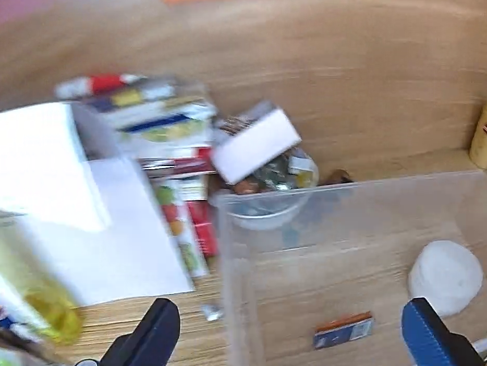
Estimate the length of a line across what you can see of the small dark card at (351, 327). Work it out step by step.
Real size ~ 4.8 cm
Endpoints: (312, 341), (374, 320)
Size in the image = sqrt((374 - 312)**2 + (341 - 320)**2) = 65 px
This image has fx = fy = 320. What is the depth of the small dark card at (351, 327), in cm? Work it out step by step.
Distance = focal length * real size / size in the image = 320 * 4.8 / 65 = 23.6 cm
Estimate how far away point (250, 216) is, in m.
0.264
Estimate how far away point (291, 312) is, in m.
0.260
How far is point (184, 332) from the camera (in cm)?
24.5
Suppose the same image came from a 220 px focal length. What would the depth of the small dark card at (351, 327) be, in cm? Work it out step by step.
Distance = focal length * real size / size in the image = 220 * 4.8 / 65 = 16.2 cm
